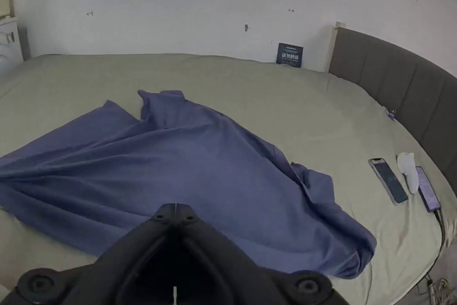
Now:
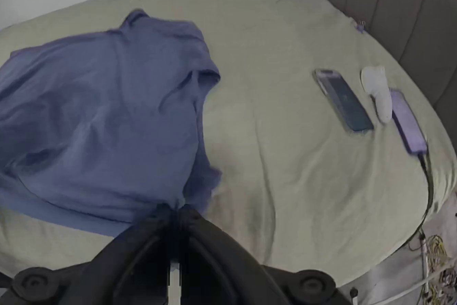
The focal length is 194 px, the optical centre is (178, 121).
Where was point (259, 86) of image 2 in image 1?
[344, 175]
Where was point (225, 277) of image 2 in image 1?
on the gripper
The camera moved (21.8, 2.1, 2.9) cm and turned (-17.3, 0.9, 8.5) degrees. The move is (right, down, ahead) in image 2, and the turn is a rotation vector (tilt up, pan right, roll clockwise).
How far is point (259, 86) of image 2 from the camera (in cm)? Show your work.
Same point in image 1: (344, 175)
Lens distortion: too large to triangulate
Depth by eye ≈ 28.9 cm
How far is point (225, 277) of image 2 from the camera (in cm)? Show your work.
Same point in image 1: it moves with the camera, so can't triangulate
Depth by eye ≈ 5.0 cm
